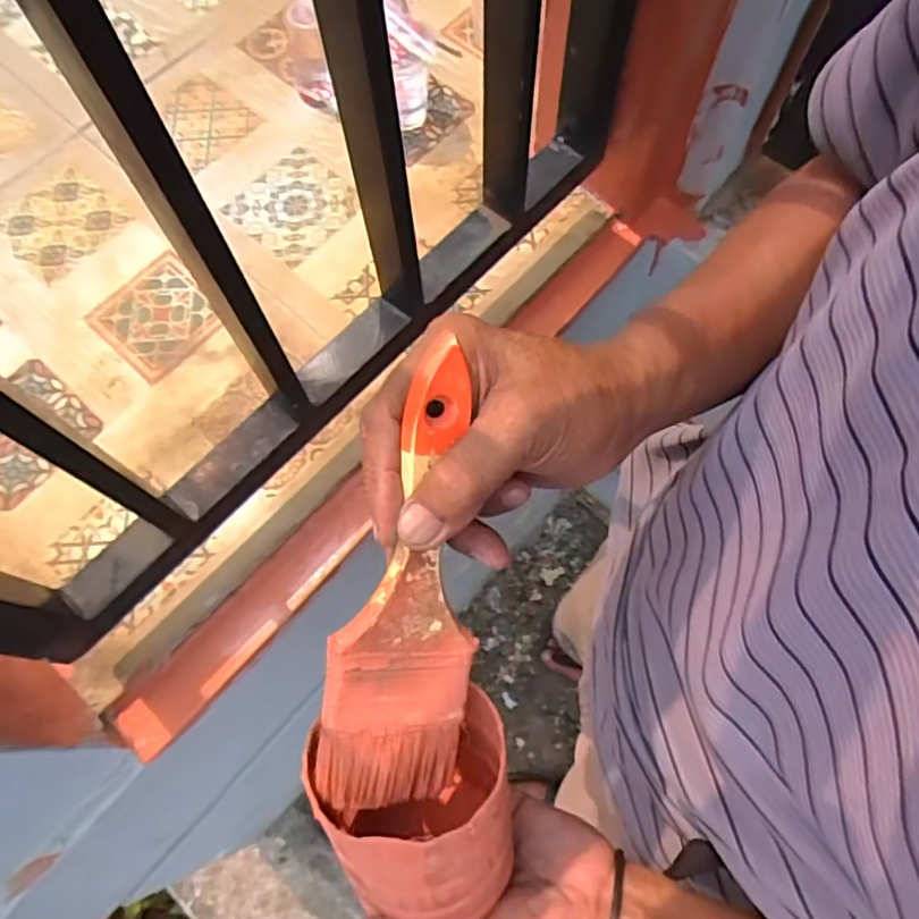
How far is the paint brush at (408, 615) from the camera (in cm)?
29.7
